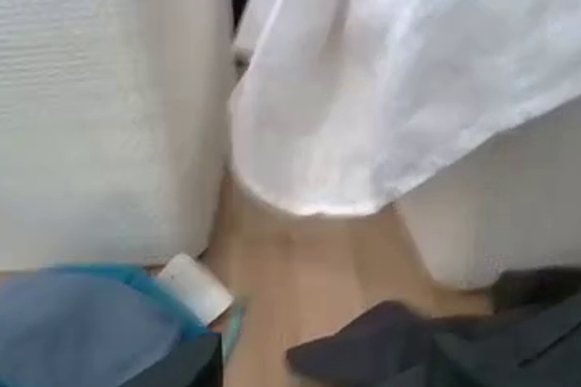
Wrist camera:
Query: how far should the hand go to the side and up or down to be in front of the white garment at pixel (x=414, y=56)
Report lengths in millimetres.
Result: 43 mm right, 62 mm up.
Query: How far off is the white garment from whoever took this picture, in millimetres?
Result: 211 mm.
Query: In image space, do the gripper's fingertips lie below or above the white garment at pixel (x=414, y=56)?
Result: Below.
